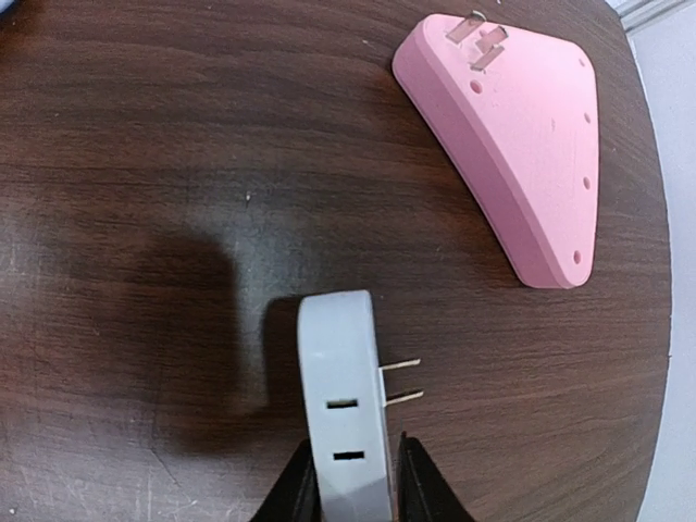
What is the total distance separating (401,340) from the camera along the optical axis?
0.14m

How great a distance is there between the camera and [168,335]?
112 millimetres

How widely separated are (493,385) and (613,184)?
17.8cm

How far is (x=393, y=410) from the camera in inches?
5.48

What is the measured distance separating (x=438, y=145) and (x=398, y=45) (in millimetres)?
54

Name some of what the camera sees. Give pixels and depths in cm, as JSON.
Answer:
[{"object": "white plug", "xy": [339, 392], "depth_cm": 7.8}, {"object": "table", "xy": [131, 131], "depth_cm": 11.1}]

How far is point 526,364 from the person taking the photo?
169 millimetres

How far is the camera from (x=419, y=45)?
13.1 cm

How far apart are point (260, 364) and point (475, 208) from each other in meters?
0.12

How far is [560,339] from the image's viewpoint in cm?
18.0

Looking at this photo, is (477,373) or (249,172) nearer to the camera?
(249,172)

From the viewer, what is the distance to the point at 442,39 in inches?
5.05

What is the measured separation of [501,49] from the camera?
0.13 meters

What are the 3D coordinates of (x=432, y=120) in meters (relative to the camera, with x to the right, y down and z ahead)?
(0.034, -0.060, 0.151)

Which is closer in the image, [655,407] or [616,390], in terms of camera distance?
[616,390]

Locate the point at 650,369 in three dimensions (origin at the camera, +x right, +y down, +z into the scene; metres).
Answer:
(0.247, 0.092, 0.228)

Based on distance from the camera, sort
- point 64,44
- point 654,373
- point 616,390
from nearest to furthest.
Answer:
point 64,44 < point 616,390 < point 654,373

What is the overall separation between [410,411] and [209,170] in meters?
0.12
